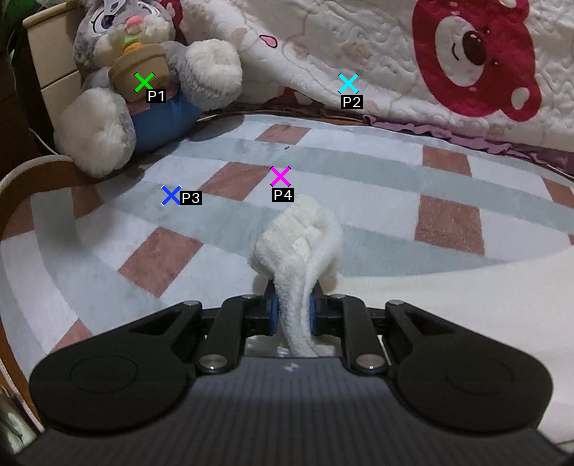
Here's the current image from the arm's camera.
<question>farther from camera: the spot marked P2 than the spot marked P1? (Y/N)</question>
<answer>Y</answer>
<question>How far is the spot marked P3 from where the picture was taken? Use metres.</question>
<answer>Its depth is about 0.310 m.</answer>
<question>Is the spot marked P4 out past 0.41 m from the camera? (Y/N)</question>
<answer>N</answer>
